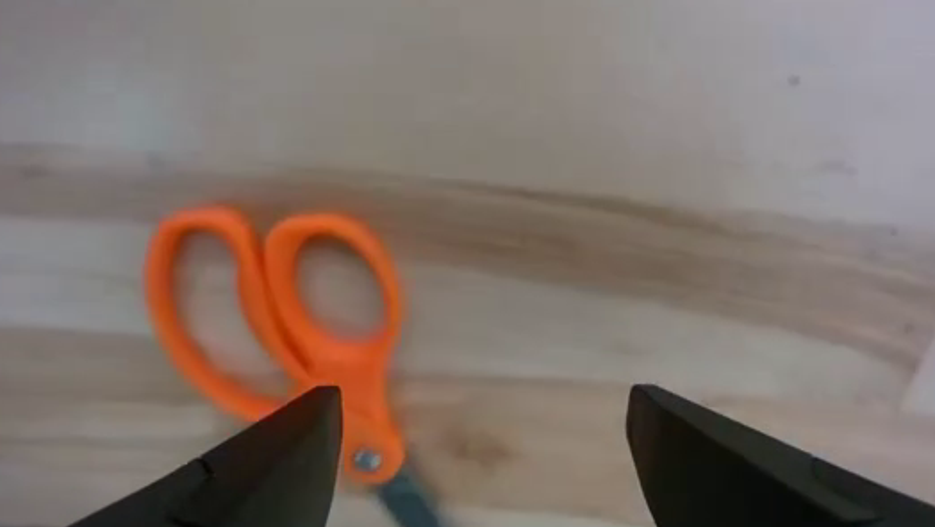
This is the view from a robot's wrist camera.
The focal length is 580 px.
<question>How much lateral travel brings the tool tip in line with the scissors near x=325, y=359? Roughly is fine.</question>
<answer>left by 4 cm</answer>
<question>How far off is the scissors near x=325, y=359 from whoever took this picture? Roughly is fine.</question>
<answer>roughly 14 cm</answer>
